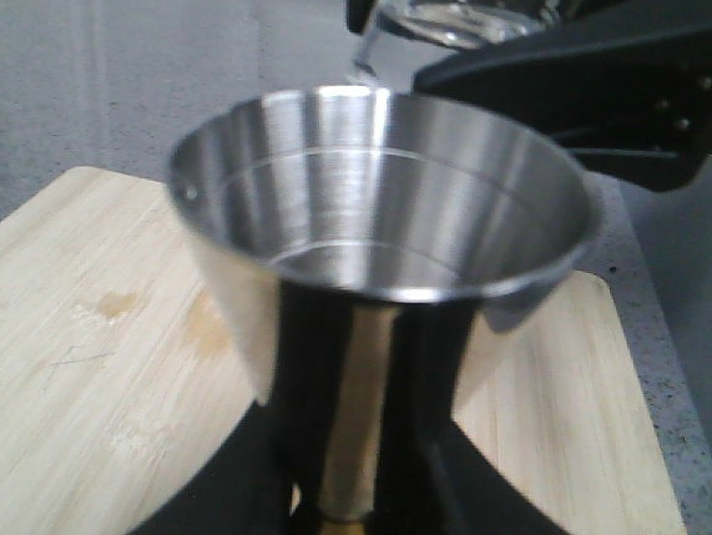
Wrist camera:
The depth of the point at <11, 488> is 17.2 centimeters.
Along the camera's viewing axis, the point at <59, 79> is 45.3 centimeters out.
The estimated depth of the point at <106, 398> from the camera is 20.1 centimeters.
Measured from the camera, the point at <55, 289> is 23.9 centimeters away.
